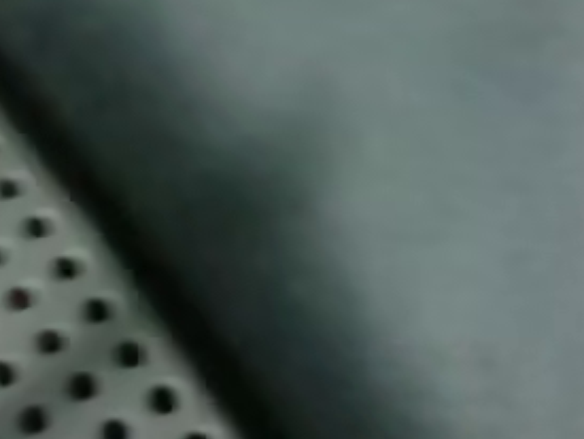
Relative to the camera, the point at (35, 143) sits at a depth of 231 mm.
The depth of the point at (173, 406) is 211 mm.
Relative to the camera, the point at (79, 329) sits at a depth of 213 mm.
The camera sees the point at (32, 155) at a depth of 228 mm.
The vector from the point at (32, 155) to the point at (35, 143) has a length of 4 mm.
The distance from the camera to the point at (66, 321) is 213 mm.
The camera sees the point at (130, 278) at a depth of 219 mm.
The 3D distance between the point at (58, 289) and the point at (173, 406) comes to 28 mm.
